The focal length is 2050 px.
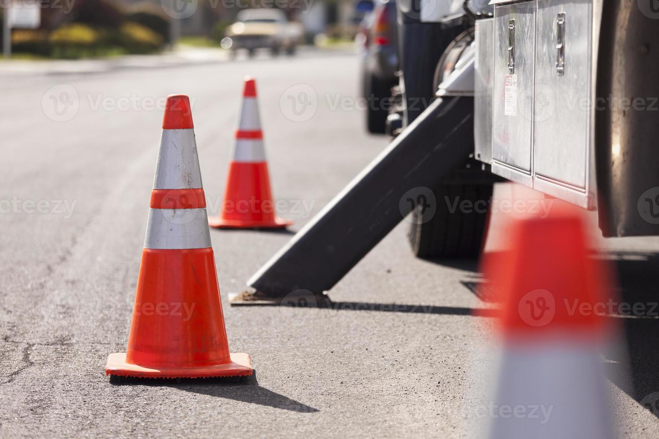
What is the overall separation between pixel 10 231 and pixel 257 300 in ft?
15.3

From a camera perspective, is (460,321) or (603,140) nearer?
(603,140)

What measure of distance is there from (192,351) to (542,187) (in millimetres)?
1508

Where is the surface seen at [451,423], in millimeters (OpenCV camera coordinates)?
(418, 703, 7051)

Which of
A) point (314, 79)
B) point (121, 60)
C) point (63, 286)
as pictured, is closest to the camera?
point (63, 286)

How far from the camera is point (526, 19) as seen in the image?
800 cm

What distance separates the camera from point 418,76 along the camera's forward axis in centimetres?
1242

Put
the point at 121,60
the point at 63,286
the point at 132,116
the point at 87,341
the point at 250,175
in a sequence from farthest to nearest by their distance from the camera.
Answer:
the point at 121,60, the point at 132,116, the point at 250,175, the point at 63,286, the point at 87,341

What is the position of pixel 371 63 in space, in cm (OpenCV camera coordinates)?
(54, -200, 2636)

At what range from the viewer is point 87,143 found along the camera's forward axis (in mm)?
26807

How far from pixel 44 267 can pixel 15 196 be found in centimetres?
567

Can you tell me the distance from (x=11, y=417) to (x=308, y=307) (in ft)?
11.5

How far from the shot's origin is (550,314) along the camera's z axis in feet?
31.6

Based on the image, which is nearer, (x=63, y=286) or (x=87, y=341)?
(x=87, y=341)

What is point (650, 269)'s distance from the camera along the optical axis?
12.4m

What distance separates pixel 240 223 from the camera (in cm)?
1535

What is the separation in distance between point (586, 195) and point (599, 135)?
0.23 metres

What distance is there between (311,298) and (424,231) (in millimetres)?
2495

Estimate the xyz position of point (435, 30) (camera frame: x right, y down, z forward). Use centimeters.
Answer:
(65, -115, 1250)

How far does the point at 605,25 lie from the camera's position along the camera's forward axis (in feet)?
21.9

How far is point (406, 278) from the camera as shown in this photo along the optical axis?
12.0 meters

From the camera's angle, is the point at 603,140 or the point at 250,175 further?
the point at 250,175

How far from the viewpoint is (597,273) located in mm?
12105
